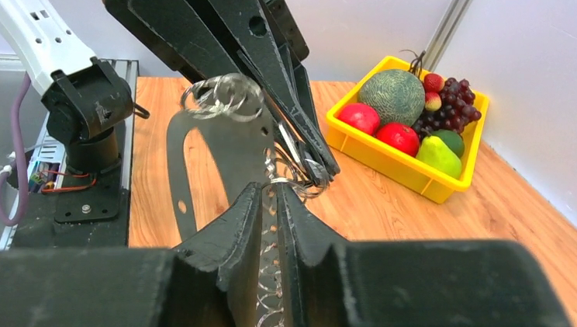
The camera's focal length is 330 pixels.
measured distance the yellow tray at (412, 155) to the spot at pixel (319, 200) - 0.179 m.
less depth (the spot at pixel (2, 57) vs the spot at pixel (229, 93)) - The spot at pixel (229, 93).
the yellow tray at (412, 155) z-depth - 0.554 m.
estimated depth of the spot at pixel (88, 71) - 0.359 m.
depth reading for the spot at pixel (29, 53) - 0.332 m.
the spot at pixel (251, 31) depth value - 0.152 m.
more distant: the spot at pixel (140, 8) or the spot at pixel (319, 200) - The spot at pixel (319, 200).
